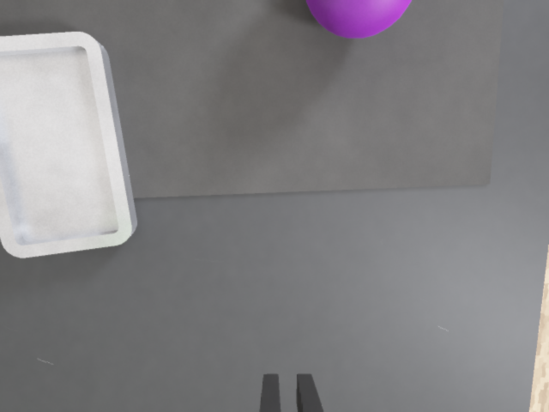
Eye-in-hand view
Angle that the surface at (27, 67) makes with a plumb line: 90°
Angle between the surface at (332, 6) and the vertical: 26°
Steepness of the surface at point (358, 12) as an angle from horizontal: 53°
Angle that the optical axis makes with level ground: 77°
